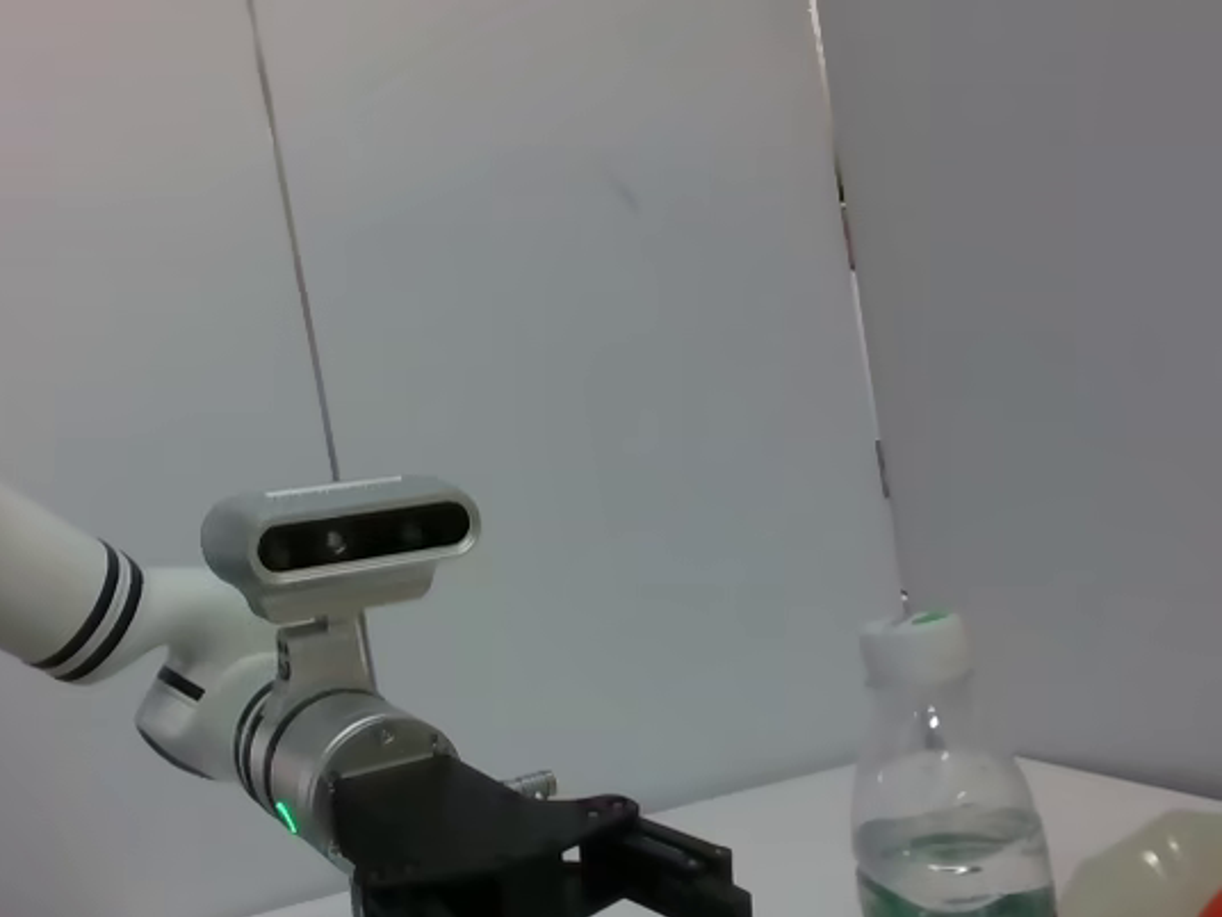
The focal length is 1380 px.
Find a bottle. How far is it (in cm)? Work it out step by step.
Pixel: (951, 877)
Opposite edges: (858, 876), (1047, 846)
Size in pixels = √((1047 - 858)² + (876 - 846)²) = 191 px
Physical size ≈ 5.8 cm
Distance = focal length × physical size / size in pixels = 1380 × 5.8 / 191 = 41.9 cm
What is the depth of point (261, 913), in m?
0.875
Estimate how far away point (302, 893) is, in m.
0.887
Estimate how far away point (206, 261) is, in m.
0.850
